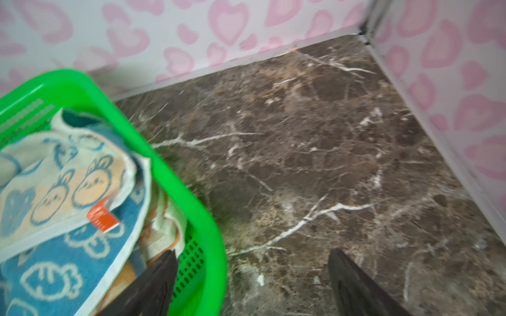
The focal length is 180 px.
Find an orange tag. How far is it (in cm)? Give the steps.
Location: (101, 217)
Edges: (95, 204), (109, 229)
Span in pixels = sqrt((109 - 95)^2 + (229 - 204)^2) = 29 px
Physical span: about 3.0 cm
Depth = focal length * physical span / span in pixels = 180 * 3.0 / 29 = 18.6 cm
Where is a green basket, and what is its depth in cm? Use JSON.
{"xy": [58, 89], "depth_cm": 25.3}
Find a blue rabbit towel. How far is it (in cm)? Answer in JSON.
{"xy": [58, 279], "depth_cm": 17.9}
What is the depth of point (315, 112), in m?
0.30
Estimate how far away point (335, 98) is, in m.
0.30
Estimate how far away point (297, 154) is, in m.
0.28
